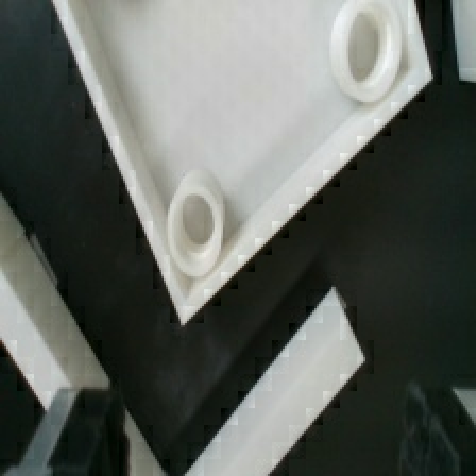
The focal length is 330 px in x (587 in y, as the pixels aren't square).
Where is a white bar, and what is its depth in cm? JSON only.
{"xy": [324, 353], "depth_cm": 21.6}
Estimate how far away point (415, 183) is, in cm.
22.4
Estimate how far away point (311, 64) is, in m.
0.20
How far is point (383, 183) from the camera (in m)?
0.22
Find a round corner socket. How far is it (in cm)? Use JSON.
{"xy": [194, 258], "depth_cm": 20.2}
